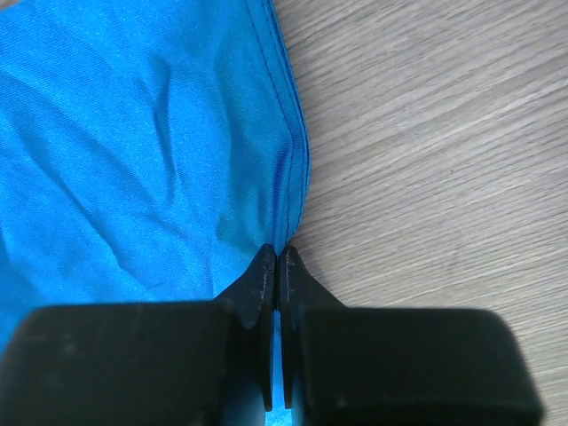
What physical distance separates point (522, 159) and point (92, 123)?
0.163m

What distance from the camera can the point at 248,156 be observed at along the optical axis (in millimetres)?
132

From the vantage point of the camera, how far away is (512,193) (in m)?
0.135

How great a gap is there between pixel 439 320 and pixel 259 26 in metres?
0.109

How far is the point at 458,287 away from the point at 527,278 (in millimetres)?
29

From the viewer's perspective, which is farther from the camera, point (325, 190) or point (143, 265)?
point (143, 265)

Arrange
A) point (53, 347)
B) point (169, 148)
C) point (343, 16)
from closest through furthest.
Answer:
1. point (53, 347)
2. point (343, 16)
3. point (169, 148)

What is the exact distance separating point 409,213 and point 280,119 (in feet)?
0.210

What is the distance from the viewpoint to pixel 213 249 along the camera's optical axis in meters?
0.152

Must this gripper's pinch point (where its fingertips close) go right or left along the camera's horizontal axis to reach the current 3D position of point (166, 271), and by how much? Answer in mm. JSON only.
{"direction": "left", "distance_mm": 52}

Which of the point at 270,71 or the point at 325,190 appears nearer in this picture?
the point at 270,71

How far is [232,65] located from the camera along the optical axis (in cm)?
11.8

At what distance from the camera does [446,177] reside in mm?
134

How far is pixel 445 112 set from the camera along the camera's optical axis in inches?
4.87

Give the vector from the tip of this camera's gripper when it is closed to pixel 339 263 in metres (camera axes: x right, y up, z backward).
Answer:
(0.027, -0.004, -0.004)

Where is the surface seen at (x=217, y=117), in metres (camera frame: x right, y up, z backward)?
(-0.025, 0.035, -0.126)

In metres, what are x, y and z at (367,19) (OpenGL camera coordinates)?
(0.027, 0.063, -0.113)

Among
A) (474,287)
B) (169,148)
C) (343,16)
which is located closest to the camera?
(343,16)

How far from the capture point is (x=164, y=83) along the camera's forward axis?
0.123 meters

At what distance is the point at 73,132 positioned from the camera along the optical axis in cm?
13.4

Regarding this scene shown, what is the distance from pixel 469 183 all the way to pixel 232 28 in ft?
0.340

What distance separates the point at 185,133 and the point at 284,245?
59 millimetres

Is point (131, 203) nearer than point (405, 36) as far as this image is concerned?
No

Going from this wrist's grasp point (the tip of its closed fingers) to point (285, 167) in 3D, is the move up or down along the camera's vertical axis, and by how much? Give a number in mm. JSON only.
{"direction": "up", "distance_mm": 35}

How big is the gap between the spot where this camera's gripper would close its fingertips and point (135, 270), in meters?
0.069

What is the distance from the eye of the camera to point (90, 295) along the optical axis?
0.560ft

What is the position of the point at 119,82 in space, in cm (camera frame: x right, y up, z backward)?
(-6.0, 4.7, -12.5)
